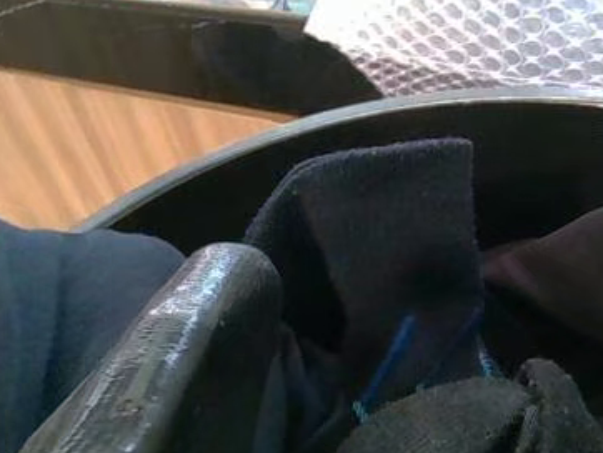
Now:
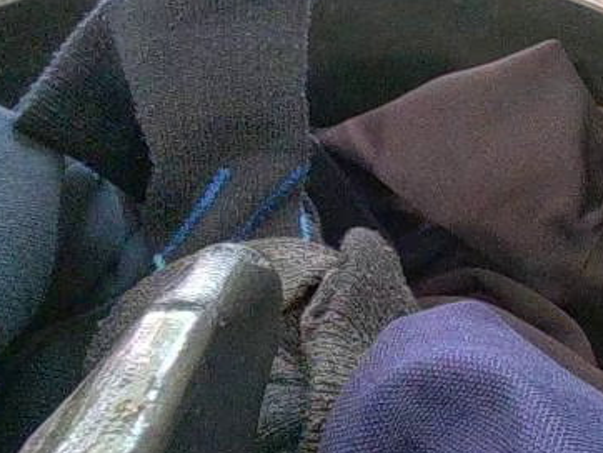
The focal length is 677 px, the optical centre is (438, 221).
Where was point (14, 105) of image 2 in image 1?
hidden
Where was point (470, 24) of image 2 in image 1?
out of view
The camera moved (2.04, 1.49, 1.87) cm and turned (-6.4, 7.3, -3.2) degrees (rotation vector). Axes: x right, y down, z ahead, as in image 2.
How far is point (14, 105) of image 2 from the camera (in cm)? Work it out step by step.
Match in image 1: hidden, so can't triangulate
Depth by eye ≈ 16.3 cm
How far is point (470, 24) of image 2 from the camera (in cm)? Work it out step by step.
Match in image 1: out of view, so can't triangulate
Depth by eye ≈ 20.6 cm
